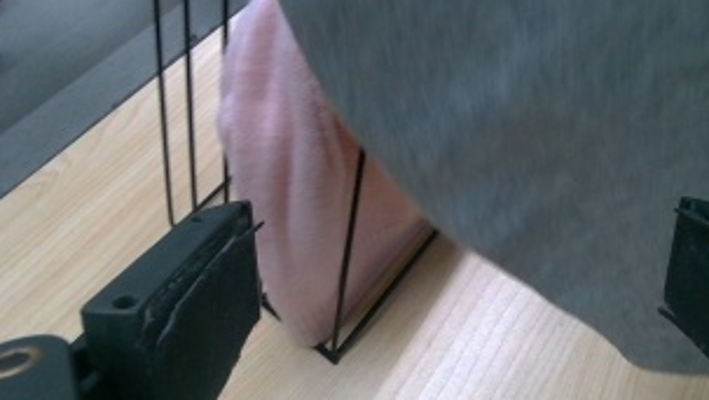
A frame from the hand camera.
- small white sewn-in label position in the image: No small white sewn-in label visible
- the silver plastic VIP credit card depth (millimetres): Not in view
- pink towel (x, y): (286, 185)
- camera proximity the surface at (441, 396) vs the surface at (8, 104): surface at (441, 396)
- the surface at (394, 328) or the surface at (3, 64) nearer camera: surface at (394, 328)
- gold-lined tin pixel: Gold-lined tin not found
